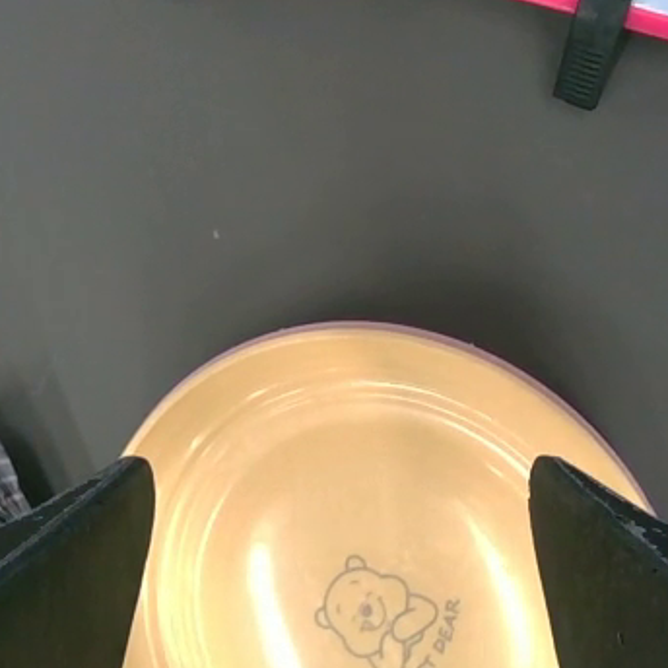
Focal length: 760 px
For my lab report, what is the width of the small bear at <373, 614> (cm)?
3.4
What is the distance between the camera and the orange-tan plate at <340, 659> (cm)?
26.1
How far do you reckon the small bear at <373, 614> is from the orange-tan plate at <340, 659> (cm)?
2.1
